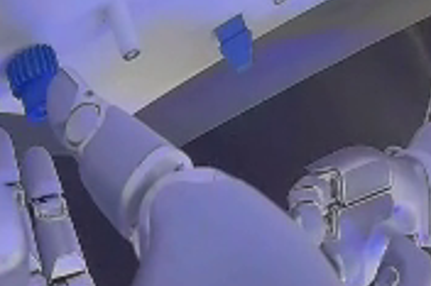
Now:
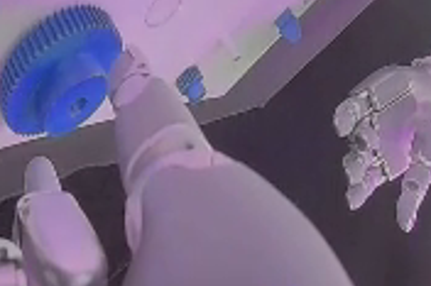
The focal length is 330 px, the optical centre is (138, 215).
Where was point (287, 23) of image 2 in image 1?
[235, 39]
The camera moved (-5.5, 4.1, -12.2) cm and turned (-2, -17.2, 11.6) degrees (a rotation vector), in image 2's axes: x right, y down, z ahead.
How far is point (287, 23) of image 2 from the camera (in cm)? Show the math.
In image 1: (235, 39)
Lens distortion: too large to triangulate
Depth by eye ≈ 27.5 cm
